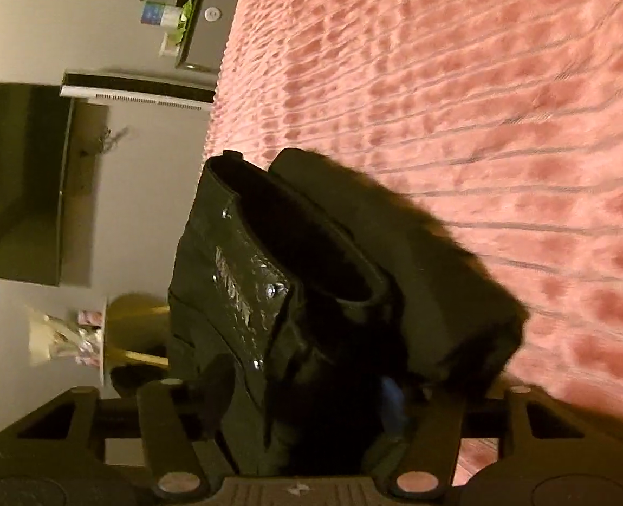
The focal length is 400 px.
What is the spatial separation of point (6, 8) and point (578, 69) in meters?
2.142

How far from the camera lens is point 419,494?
53 millimetres

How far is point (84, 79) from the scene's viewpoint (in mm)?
1344

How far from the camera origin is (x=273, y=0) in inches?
15.33

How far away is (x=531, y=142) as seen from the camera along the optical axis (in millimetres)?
119

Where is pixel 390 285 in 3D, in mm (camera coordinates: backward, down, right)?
(-132, 10, 26)

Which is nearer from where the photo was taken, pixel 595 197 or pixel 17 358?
pixel 595 197

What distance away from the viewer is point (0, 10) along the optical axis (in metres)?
1.188

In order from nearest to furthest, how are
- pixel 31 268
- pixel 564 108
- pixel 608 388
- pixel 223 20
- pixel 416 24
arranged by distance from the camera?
1. pixel 608 388
2. pixel 564 108
3. pixel 416 24
4. pixel 223 20
5. pixel 31 268

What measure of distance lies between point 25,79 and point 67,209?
711 mm

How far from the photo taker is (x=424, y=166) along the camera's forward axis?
17.4cm

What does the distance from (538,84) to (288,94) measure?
0.722 feet

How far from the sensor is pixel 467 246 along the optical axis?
0.480 feet

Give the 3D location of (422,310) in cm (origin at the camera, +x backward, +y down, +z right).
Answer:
(-11.6, 1.7, 3.3)

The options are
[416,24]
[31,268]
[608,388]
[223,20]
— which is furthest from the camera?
[31,268]

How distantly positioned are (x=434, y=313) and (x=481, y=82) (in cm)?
9.5

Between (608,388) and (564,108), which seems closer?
(608,388)

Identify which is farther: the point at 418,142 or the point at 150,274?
the point at 150,274

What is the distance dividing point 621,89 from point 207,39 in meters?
1.514

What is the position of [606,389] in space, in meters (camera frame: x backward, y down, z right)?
(-0.082, 0.035, 0.079)

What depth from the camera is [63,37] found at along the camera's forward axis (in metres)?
1.377

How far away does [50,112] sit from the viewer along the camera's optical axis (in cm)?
149.7
